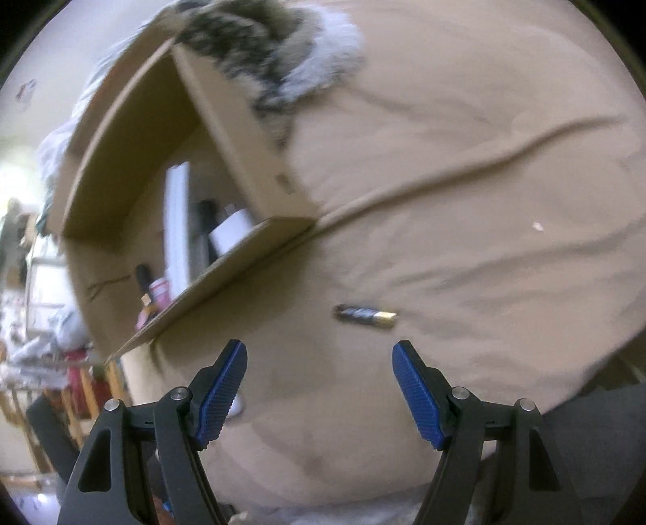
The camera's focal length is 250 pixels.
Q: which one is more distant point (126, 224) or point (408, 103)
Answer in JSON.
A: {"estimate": "point (126, 224)"}
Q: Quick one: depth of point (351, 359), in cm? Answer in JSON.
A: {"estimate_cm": 17.0}
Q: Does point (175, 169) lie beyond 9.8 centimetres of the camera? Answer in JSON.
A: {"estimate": true}
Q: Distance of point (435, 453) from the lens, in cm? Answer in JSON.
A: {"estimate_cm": 13.5}
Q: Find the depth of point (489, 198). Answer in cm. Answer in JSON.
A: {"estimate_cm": 13.6}
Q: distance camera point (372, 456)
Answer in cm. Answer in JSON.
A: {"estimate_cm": 15.3}
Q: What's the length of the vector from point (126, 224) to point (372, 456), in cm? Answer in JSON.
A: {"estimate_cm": 39.8}
